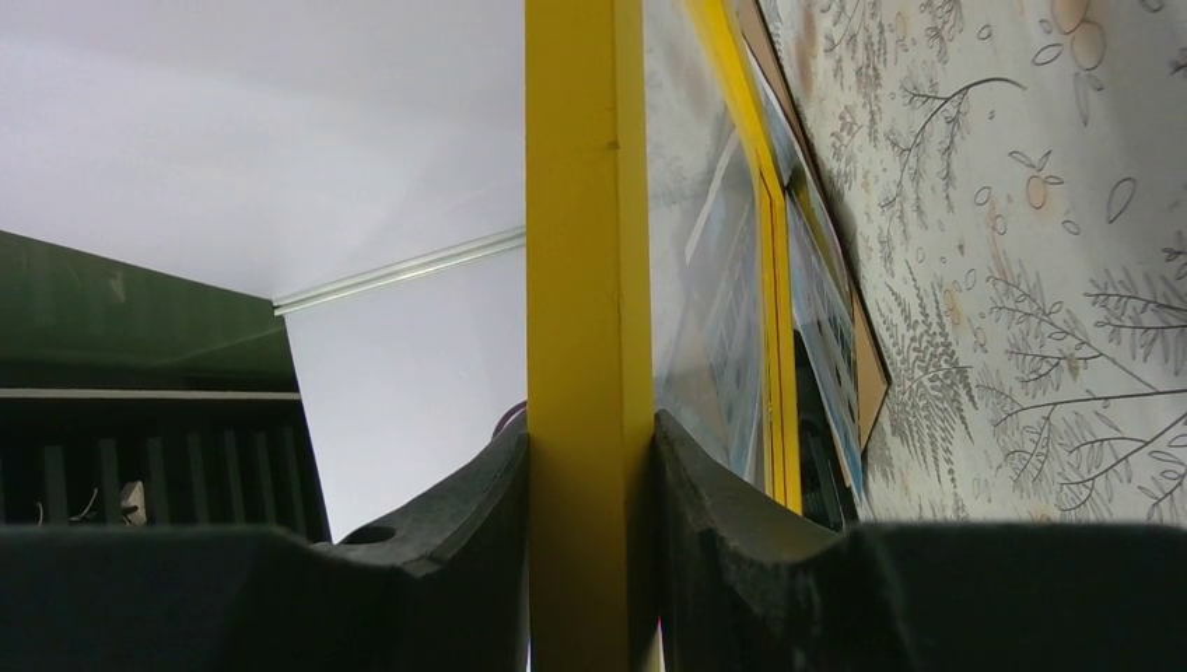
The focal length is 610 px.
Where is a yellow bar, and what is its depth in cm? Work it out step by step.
Pixel: (591, 395)
Opposite edges: (528, 336), (648, 334)
Size in the image = √((648 − 528)² + (336 − 334)²) = 120 px
True size ≈ 2.4 cm
Depth = focal length × true size ÷ size in the image = 610 × 2.4 ÷ 120 = 12.2 cm
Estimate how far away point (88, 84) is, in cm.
51.8
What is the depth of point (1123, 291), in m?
0.117
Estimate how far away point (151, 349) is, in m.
1.940
